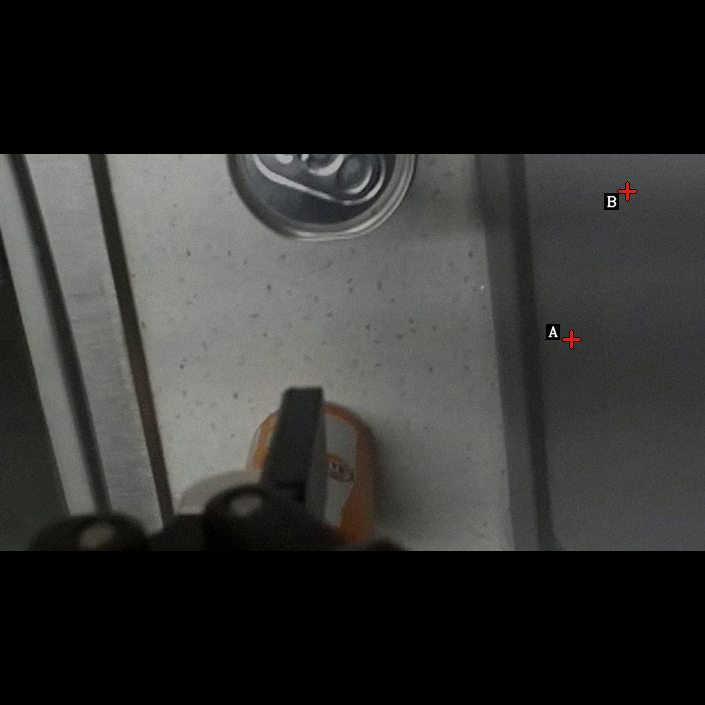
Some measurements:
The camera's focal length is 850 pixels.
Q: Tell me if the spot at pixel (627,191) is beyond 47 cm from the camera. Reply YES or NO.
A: NO
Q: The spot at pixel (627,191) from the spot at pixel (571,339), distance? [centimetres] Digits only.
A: 6.9
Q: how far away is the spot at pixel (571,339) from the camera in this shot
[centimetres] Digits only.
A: 37.3
